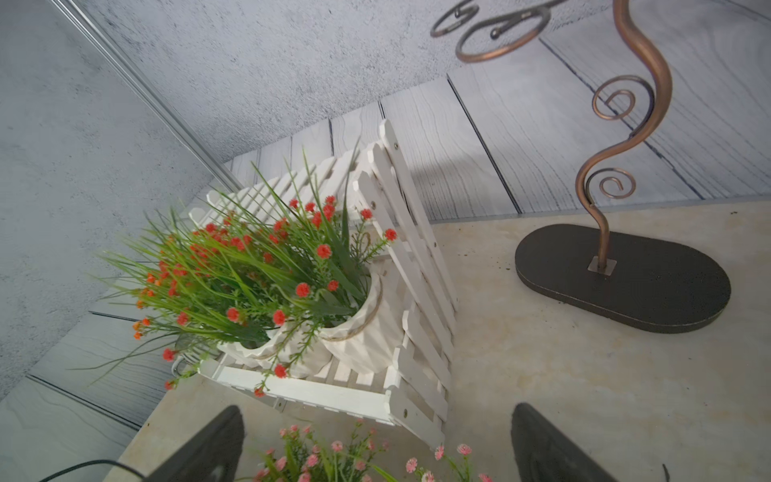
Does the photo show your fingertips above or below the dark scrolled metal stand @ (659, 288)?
Below.

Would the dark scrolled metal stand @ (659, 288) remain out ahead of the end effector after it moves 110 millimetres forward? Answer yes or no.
Yes.

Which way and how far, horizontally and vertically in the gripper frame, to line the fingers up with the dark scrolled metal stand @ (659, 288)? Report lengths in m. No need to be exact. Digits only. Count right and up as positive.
(0.32, -0.08)

